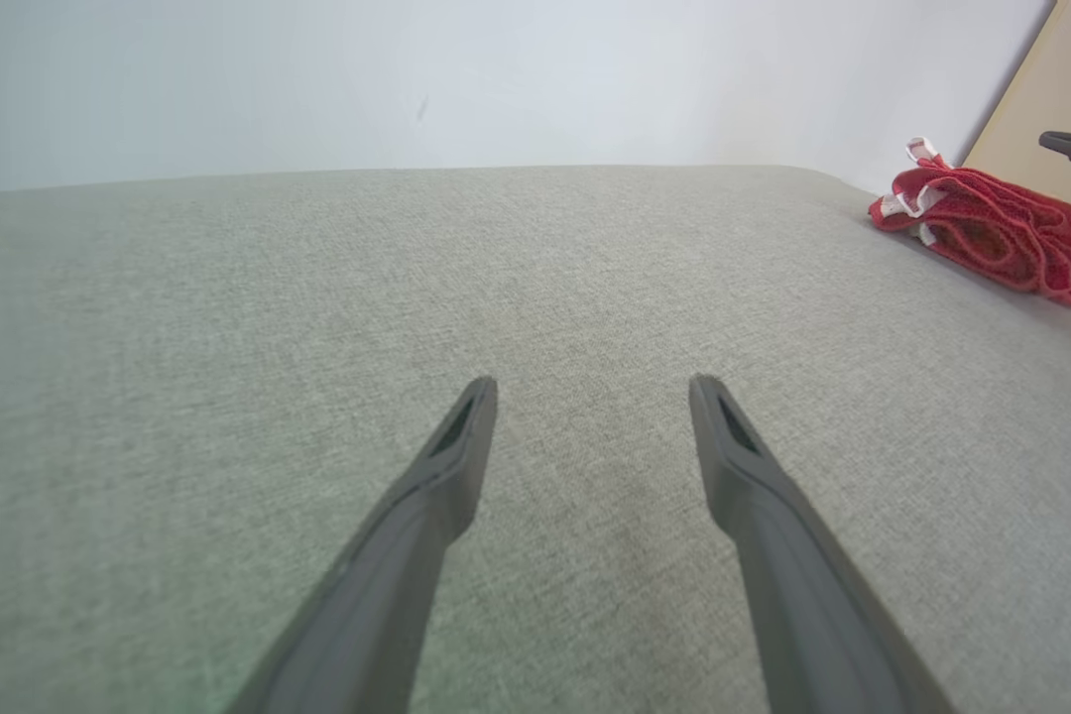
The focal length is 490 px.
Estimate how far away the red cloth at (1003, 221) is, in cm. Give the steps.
Physical size ≈ 5.9 cm
Endpoints: (984, 274), (1017, 185)
Apparent size = √((1017 - 984)² + (274 - 185)²) = 95 px
Depth = focal length × physical size / apparent size = 490 × 5.9 / 95 = 30.4 cm
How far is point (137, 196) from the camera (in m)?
0.206
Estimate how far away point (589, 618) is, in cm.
9.8
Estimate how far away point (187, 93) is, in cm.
33.8
